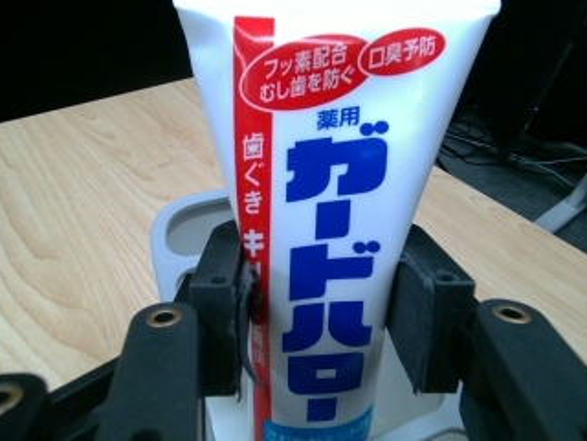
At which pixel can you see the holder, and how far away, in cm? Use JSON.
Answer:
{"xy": [178, 225], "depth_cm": 15.7}

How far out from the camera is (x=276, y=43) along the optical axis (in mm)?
62

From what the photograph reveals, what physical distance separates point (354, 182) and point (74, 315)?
240 millimetres

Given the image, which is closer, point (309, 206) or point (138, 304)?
point (309, 206)

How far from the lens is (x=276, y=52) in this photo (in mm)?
63

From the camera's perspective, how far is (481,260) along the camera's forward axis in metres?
0.321

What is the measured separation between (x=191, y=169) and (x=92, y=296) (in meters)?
0.153

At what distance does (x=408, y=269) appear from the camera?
0.081m

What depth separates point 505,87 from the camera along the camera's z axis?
165.9 cm

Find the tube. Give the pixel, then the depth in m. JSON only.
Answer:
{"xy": [325, 201], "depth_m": 0.075}

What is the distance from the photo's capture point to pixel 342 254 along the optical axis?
0.079 metres

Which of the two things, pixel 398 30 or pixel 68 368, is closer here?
pixel 398 30

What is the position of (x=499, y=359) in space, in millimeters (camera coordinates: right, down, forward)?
(32, 21, 62)

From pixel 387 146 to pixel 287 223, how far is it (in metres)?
0.023

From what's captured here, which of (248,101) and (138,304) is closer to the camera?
(248,101)

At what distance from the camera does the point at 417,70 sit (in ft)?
0.214

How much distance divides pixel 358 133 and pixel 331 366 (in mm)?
52

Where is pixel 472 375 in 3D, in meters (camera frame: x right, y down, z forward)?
(0.032, 0.027, 0.071)

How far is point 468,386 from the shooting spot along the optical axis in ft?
0.235
